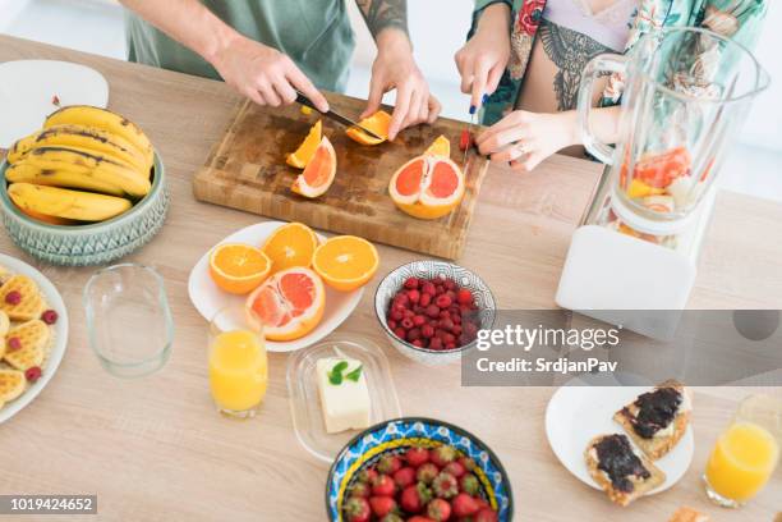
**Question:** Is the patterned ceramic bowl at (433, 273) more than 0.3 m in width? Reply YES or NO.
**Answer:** NO.

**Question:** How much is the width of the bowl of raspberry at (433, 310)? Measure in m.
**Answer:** 0.14

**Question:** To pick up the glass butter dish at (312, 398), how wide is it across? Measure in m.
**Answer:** 0.12

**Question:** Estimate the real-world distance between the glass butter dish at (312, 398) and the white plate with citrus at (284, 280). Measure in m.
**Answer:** 0.15

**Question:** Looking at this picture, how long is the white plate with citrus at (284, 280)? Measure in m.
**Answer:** 0.21

